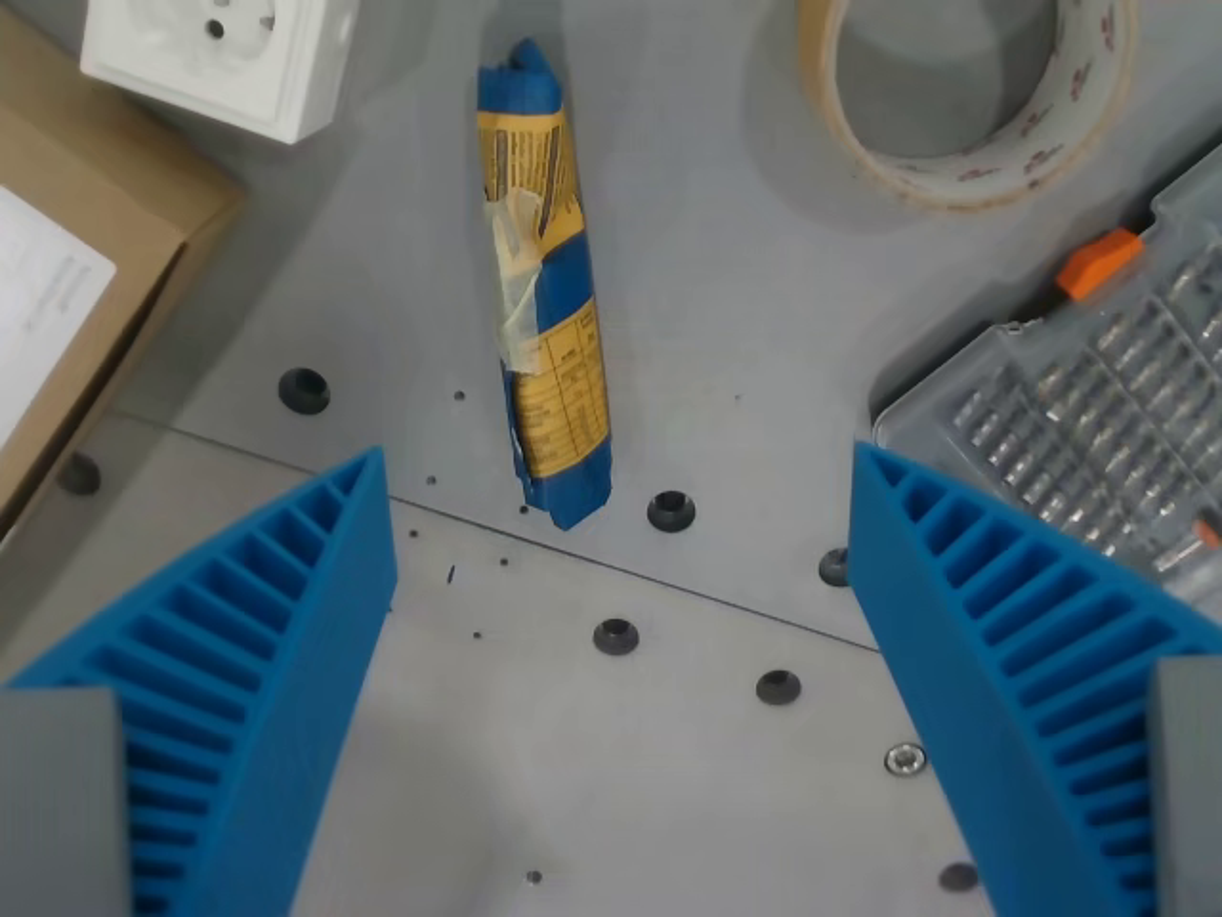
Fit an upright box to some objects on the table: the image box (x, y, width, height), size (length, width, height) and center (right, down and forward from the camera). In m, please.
- blue yellow wrapped package: [477, 40, 134, 489], [0.149, 0.031, 0.038], [-0.021, -0.053, 0.377] m

